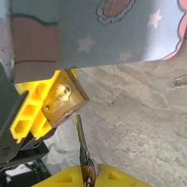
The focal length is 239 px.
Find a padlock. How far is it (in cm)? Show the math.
Pixel: (65, 98)
Endpoints: (42, 111), (79, 83)
Apparent span = √((79 - 42)² + (111 - 83)²) = 46 px
True span ≈ 3.0 cm
Distance = focal length × true span / apparent span = 239 × 3.0 / 46 = 15.6 cm
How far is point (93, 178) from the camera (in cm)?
8.0
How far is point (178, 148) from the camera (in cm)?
12.0
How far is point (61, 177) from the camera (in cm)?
8.1
